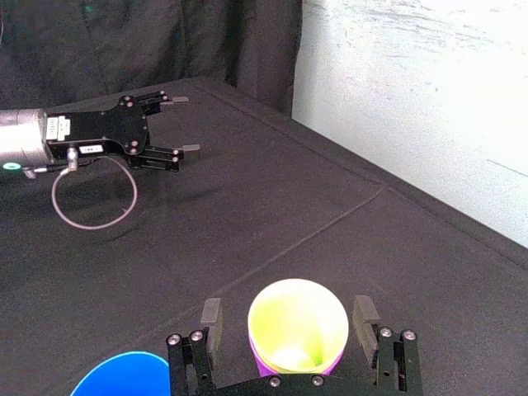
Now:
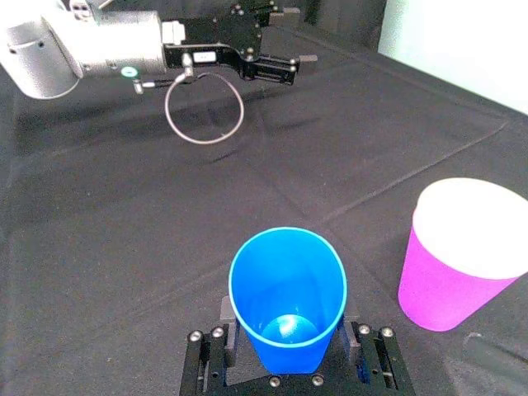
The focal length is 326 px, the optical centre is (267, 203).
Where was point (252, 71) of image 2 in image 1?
[137, 162]
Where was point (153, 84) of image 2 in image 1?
[45, 169]
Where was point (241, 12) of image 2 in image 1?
[130, 104]
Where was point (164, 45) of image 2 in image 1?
[47, 142]
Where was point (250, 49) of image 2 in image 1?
[134, 143]
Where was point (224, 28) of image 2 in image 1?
[111, 122]
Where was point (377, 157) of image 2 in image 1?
[267, 229]
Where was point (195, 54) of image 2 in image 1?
[81, 147]
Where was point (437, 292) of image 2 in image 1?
hidden
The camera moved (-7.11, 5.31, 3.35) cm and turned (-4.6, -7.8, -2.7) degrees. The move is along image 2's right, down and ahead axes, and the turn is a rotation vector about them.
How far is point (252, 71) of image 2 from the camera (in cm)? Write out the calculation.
In image 1: (137, 162)
Lens distortion: small
Without the rotation = (137, 162) rotated by (4.6, 7.8, 2.7) degrees = (187, 133)
Shift in x = 187 - 252 = -65 px
Pixels from centre = 187 - 267 = -80 px
Depth = (focal length * move right - pixels from centre * move ahead) / shift = (326 * (-7.11) - (-80) * 3.35) / (-65) = (-2317.86 - (-268)) / (-65) = -2049.86 / (-65) = 31.5 cm
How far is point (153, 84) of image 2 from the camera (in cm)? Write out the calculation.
In image 1: (45, 169)
Lens distortion: small
Without the rotation = (45, 169) rotated by (4.6, 7.8, 2.7) degrees = (105, 137)
Shift in y = 137 - 84 = 53 px
Pixels from centre = 137 - 203 = -66 px
Depth = (focal length * move down - pixels from centre * move ahead) / shift = (326 * 5.31 - (-66) * 3.35) / 53 = (1731.06 - (-221.1)) / 53 = 1952.16 / 53 = 36.8 cm
